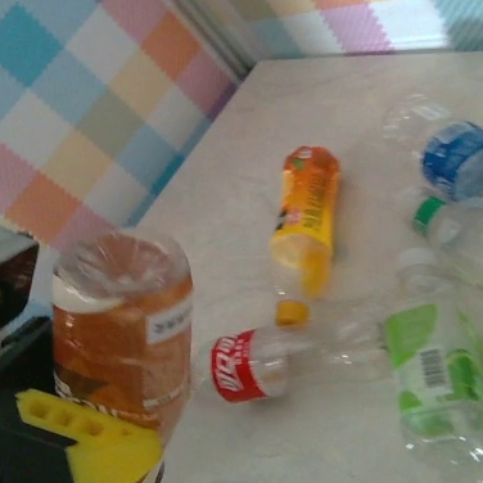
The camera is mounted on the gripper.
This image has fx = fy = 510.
### Which direction should the orange-capped juice bottle at pixel (302,240) be pushed, toward the camera or away from the camera, so it ends up the same distance from the lens as the orange bottle at pixel (122,285)?
Toward the camera

### Suppose a bug flipped the camera feed horizontally. Would the orange bottle at pixel (122,285) then show up to the left or right of the orange-capped juice bottle at pixel (302,240)?
Right

### To shift a digital zoom from framing the orange bottle at pixel (122,285) to framing the orange-capped juice bottle at pixel (302,240), which horizontal direction must the view pan in the image, right or left?
Right

### If the orange bottle at pixel (122,285) were perfectly sharp in this shot, would any blur on the orange-capped juice bottle at pixel (302,240) come from it being behind the focus or in front of the focus?
Behind the focus

